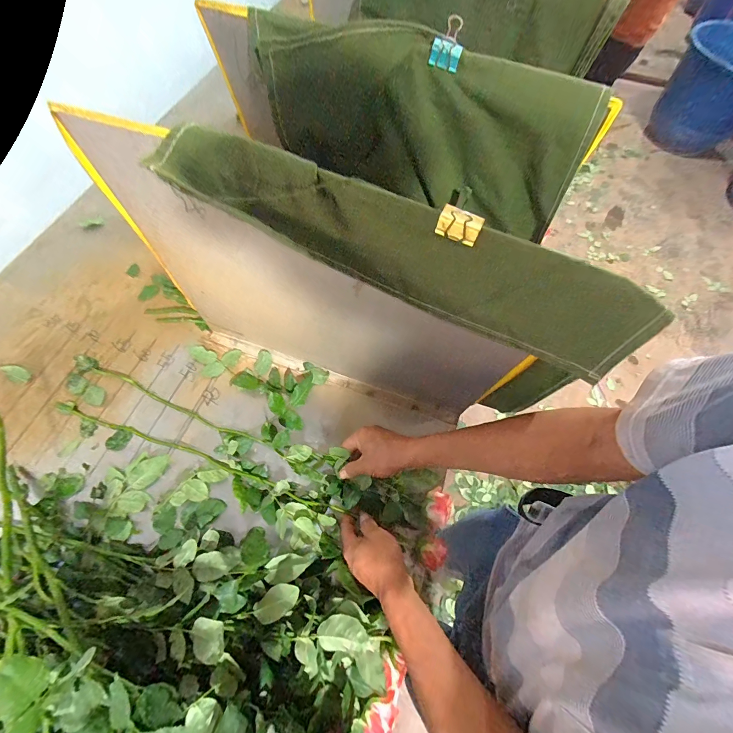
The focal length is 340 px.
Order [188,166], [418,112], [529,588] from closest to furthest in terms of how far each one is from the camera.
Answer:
[188,166]
[529,588]
[418,112]

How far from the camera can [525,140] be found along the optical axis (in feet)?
1.339

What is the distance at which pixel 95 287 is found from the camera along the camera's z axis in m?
0.690

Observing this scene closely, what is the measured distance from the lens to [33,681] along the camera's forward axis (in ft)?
0.918

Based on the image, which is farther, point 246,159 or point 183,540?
point 183,540

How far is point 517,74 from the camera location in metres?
0.358

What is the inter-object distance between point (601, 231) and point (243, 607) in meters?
2.137

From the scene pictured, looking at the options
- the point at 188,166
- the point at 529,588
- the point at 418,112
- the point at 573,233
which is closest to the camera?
the point at 188,166

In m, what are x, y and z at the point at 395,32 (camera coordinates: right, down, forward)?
(0.031, -0.356, 0.358)

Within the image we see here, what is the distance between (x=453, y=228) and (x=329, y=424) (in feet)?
1.374

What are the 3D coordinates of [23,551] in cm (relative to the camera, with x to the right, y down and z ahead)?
(-47.8, 25.9, 46.8)

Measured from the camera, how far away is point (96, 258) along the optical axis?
2.358ft

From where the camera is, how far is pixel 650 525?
0.813ft

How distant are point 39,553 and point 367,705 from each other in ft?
1.595

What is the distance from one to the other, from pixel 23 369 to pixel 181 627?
0.537 meters

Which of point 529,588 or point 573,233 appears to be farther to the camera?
point 573,233

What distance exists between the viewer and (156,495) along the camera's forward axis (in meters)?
0.530

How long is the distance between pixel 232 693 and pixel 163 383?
460 mm

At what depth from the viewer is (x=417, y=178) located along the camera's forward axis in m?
0.517

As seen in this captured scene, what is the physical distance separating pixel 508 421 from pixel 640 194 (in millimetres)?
2120

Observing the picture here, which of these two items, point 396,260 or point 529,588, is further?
point 529,588

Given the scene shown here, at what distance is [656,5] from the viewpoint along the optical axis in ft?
3.238

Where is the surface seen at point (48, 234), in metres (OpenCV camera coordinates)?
(-0.698, -0.290, 0.737)
